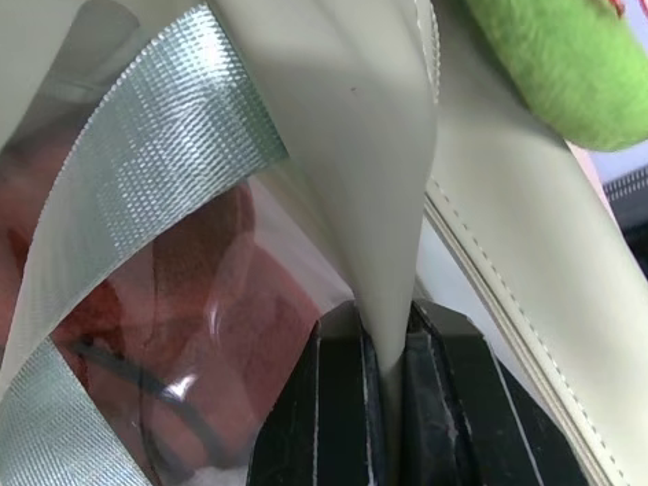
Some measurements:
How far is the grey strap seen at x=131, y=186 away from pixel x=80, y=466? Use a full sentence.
The segment joining the grey strap seen at x=131, y=186 and pixel x=80, y=466 has a length of 7 cm.
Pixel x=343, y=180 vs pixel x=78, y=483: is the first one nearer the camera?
Yep
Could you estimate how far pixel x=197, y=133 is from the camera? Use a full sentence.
Relative to the camera, pixel x=197, y=133 sits at a depth of 7 cm.
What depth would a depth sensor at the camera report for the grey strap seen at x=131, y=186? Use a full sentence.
The distance between the camera and the grey strap seen at x=131, y=186 comes out to 7 cm.
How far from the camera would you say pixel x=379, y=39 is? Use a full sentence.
By my estimate, pixel x=379, y=39 is 7 cm from the camera.
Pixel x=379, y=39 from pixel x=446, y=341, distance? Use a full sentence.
Pixel x=446, y=341 lies at a distance from pixel x=379, y=39 of about 4 cm.
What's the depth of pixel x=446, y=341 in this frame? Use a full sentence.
Measured from the camera, pixel x=446, y=341 is 7 cm away.
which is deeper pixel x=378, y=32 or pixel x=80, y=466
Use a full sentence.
Looking at pixel x=378, y=32 and pixel x=80, y=466, the one further back is pixel x=80, y=466.
